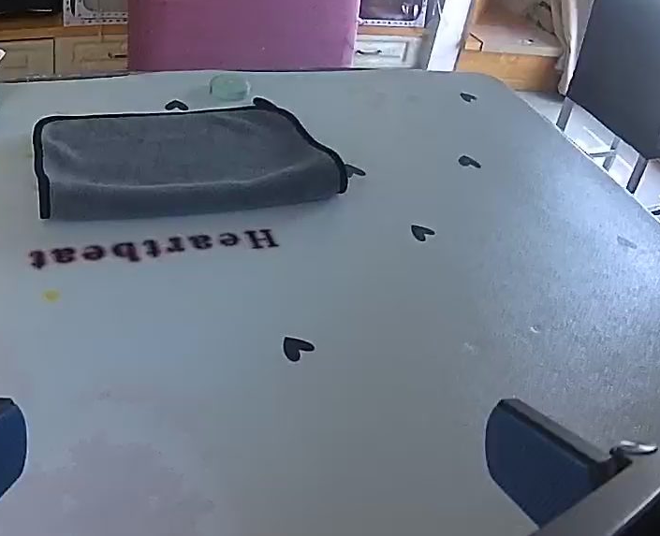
**Question:** Quick sanity check: the point at (615, 311) more than 30 cm out from the camera?
**Answer:** Yep.

**Question:** 200 cm — is the grey towel located at (183, 163) closer than that to the camera?
**Answer:** Yep.

**Question:** How far back from the lens is the point at (614, 381) in centimeters?
**Answer:** 56.8

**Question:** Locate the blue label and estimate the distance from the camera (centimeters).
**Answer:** Blue label not visible.

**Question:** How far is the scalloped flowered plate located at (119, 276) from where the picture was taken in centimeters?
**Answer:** No scalloped flowered plate in view.

**Question:** distance from camera to the light blue table located at (257, 355) in centimeters?
**Answer:** 51.7

